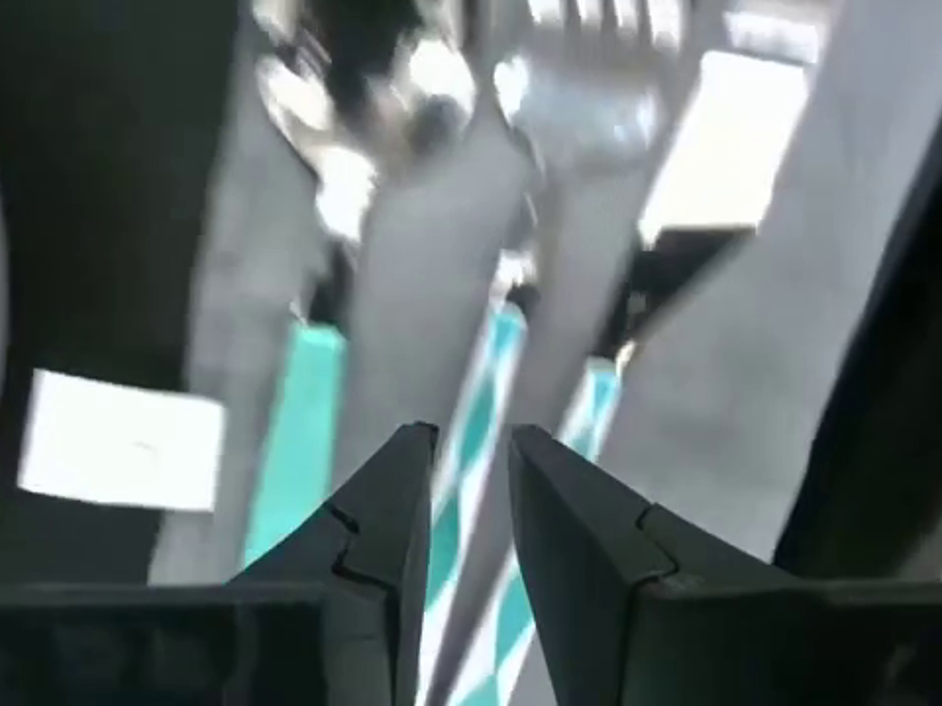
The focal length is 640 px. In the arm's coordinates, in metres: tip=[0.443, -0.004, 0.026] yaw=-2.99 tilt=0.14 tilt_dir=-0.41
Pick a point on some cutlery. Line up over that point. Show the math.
Cutlery: at (487, 363)
Where the gripper would land: (490, 410)
Gap right in the picture: about -0.002 m
Gap up in the picture: about 0.009 m
Picture right, in the arm's axes = (cos(yaw), sin(yaw)) = (cos(-2.99), sin(-2.99)) = (-0.989, -0.151)
Picture up, in the arm's axes = (-sin(yaw), cos(yaw)) = (0.151, -0.989)
Move = gap right * picture right + gap up * picture up = -0.002 * (-0.989, -0.151) + 0.009 * (0.151, -0.989) = (0.003, -0.009) m
New position = tip + move = (0.443, -0.004) + (0.003, -0.009) = (0.446, -0.013) m
Length of the move = sqrt(0.003^2 + (-0.009)^2) = 0.009 m
Lined up already (within 0.02 m)? 0.009 < 0.02, so yes
